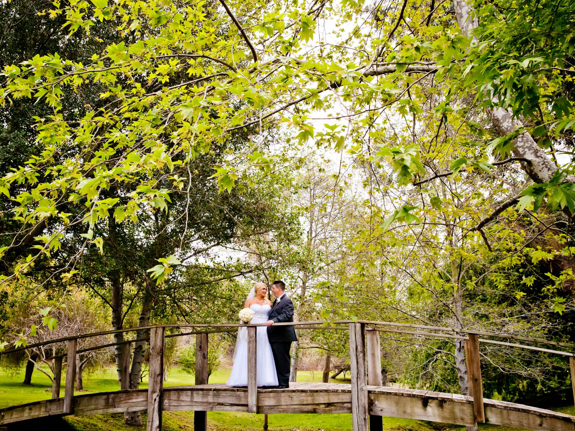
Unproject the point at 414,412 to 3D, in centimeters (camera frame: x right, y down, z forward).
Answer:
(220, 343, 820)

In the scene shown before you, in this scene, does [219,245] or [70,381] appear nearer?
[70,381]

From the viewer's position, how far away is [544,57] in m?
4.22

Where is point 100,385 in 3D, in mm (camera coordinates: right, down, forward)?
(-9697, 8785, 23643)

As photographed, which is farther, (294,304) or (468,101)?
(294,304)

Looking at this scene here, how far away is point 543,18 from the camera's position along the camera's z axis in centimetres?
438

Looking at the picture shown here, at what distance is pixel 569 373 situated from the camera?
17.0m

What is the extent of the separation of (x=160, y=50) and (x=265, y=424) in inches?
568

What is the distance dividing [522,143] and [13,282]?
6424 mm

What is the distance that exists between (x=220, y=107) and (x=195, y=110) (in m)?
1.42

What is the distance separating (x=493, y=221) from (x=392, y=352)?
7594 mm

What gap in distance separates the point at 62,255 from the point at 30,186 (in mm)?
1878

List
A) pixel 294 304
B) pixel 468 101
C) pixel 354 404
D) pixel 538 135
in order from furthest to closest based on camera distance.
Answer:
pixel 294 304
pixel 468 101
pixel 354 404
pixel 538 135

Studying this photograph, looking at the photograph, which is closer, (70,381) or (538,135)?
(538,135)

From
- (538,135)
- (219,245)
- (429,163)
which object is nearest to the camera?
(538,135)

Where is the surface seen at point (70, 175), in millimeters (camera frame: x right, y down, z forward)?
(-2259, -421, 4737)

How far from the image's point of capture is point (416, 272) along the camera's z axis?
12.9 meters

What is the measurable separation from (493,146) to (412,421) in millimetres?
18786

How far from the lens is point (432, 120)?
30.5ft

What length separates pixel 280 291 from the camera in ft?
29.3

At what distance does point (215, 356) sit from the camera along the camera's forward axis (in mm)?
19478

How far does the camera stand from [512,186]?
11570 millimetres

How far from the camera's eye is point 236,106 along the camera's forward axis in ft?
43.6
